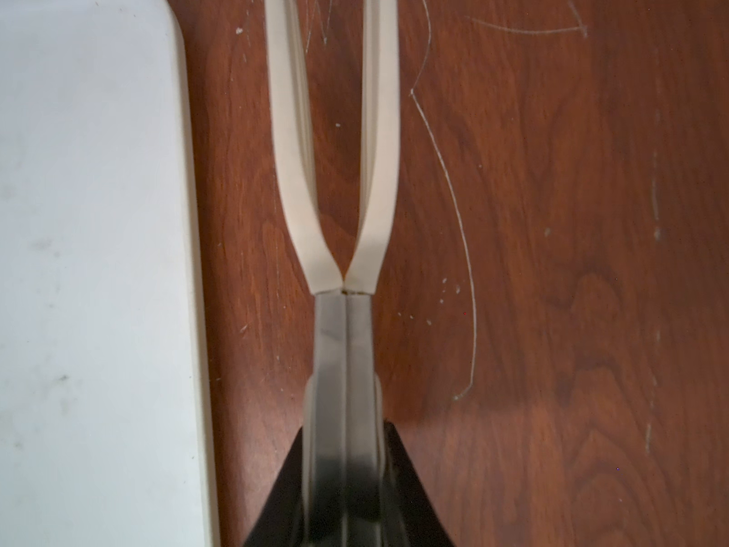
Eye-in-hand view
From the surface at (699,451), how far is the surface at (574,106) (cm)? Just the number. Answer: 12
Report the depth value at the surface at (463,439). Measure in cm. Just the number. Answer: 12
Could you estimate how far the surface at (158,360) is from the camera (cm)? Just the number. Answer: 12
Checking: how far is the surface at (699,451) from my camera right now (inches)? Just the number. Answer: 5
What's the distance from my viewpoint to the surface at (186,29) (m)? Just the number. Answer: 0.11
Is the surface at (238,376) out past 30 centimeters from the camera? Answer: No
